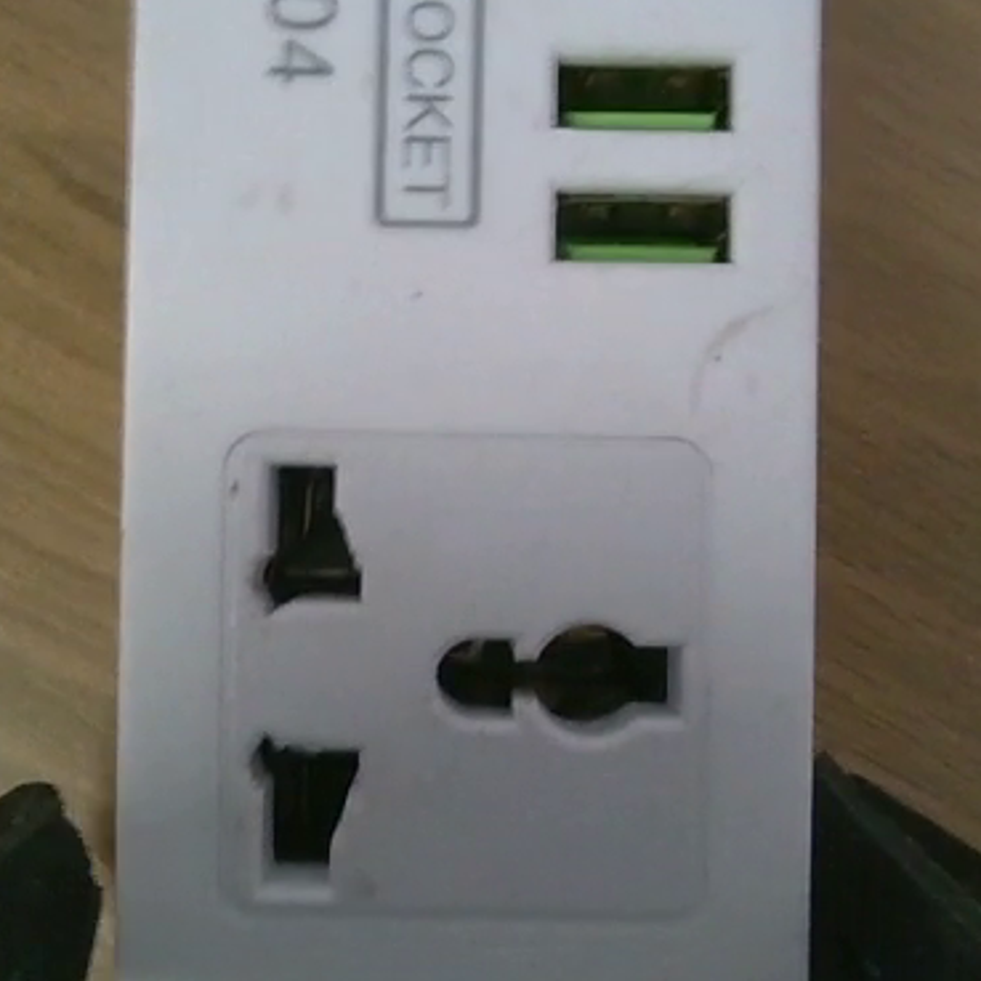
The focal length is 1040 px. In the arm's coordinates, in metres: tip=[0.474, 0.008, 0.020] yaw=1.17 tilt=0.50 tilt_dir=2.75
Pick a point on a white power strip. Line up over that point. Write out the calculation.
White power strip: pixel (466, 594)
Spot straight below the gripper: (442, 837)
Gap right in the image ≈ 0.002 m
Gap up in the image ≈ 0.025 m
Image right, in the arm's axes = (cos(yaw), sin(yaw)) = (cos(1.17), sin(1.17)) = (0.390, 0.921)
Image up, in the arm's axes = (-sin(yaw), cos(yaw)) = (-0.921, 0.390)
Move = gap right × image right + gap up × image up = 0.002 × (0.390, 0.921) + 0.025 × (-0.921, 0.390) = (-0.022, 0.012) m
Goal = tip + move = (0.474, 0.008) + (-0.022, 0.012) = (0.452, 0.020) m
Length of the move = √((-0.022)² + 0.012²) = 0.025 m
Lined up before moving (within 0.02 m)? 0.025 ≥ 0.02, so no
